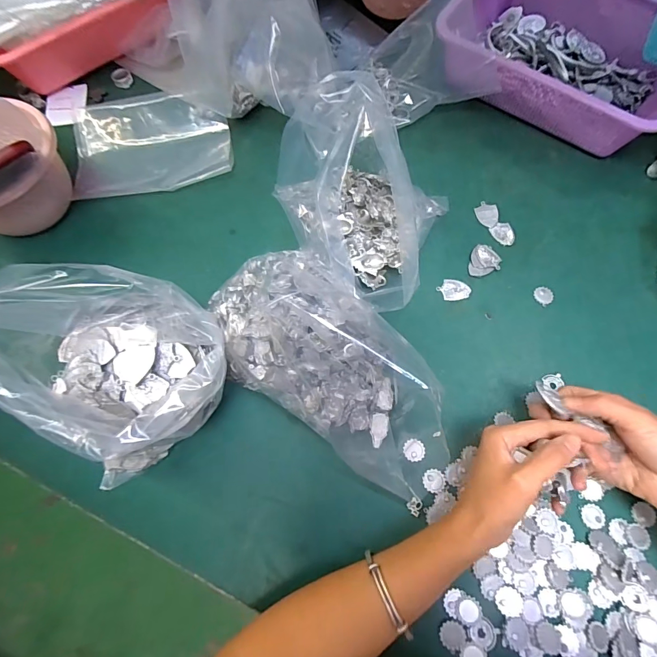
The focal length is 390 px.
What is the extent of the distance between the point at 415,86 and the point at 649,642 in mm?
628

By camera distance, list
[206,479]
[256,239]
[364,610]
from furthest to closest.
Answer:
[256,239]
[206,479]
[364,610]

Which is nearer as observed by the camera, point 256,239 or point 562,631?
point 562,631

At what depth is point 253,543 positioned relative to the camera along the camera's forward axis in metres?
0.350

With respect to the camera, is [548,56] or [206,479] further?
[548,56]

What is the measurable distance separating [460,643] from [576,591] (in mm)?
109

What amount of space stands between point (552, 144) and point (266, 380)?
1.623ft

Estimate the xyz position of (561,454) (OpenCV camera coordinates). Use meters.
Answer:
(0.164, 0.088, 0.273)

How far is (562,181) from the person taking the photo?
0.499 m

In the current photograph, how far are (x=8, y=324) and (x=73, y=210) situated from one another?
10.06 inches

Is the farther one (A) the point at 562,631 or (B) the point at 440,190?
(B) the point at 440,190

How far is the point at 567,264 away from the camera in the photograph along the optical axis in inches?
17.71

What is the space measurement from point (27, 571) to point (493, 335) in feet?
3.907

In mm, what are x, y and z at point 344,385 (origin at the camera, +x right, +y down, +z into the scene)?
(14, 52, 349)

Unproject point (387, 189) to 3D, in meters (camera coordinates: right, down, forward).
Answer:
(0.069, -0.163, 0.456)

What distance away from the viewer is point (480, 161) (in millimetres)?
505

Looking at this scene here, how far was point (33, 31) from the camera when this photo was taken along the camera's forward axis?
465 mm

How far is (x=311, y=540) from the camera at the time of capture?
13.63 inches

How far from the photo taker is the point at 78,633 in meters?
0.925

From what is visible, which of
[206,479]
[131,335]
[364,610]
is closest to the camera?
[364,610]

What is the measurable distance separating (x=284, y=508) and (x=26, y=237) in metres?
0.419

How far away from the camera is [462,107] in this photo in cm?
53.3

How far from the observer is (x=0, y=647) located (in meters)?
0.872
